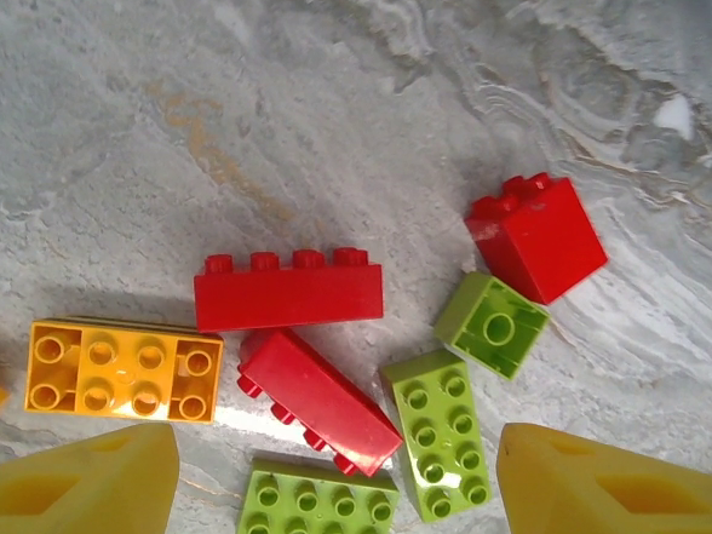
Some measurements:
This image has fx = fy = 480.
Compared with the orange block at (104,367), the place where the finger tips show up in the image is lower.
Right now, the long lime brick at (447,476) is 4.7 in from the gripper tips.
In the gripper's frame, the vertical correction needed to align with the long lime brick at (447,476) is 3.4 in down.
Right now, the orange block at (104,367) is 4.1 in from the gripper tips.
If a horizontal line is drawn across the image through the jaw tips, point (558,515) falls below it.
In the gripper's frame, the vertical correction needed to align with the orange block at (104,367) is 1.1 in down.
